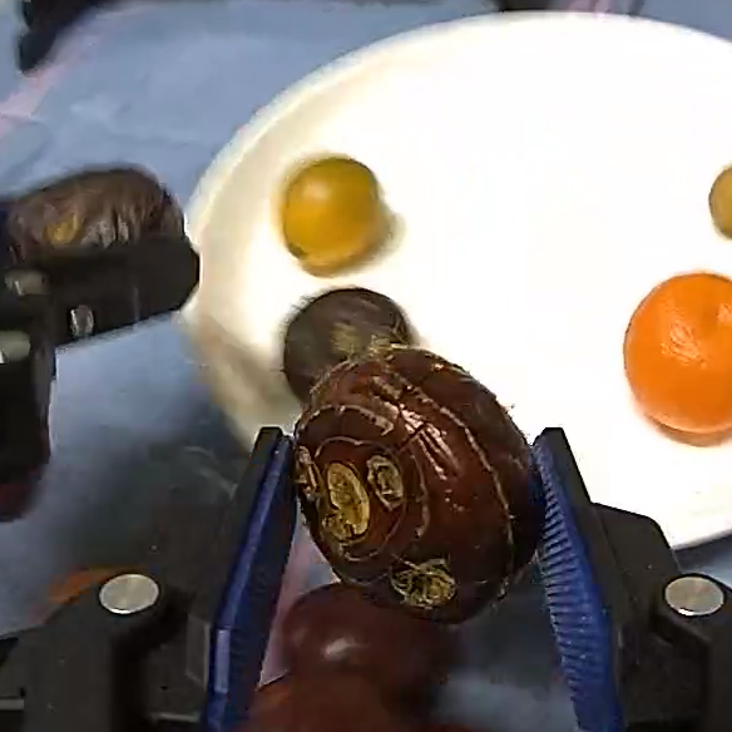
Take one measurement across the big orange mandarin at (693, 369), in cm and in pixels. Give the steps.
Real size ≈ 4.4 cm
Edges: (673, 431), (724, 277)
Size in pixels = √((724 − 673)² + (431 − 277)²) = 162 px
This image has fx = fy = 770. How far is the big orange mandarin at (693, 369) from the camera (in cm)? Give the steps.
Depth = focal length × real size / size in pixels = 770 × 4.4 / 162 = 20.9 cm
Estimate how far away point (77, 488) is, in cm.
23.0
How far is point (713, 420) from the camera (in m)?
0.198
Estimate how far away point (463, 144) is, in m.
0.326
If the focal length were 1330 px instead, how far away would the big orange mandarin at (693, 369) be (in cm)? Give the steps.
Depth = focal length × real size / size in pixels = 1330 × 4.4 / 162 = 36.1 cm
